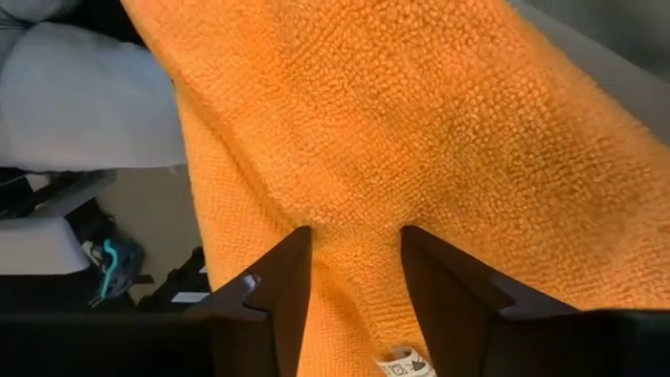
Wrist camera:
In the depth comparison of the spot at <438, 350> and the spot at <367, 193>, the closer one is the spot at <438, 350>.
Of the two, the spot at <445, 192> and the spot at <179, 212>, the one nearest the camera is the spot at <445, 192>.
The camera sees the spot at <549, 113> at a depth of 0.09 meters.
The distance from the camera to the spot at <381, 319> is 0.11 meters.
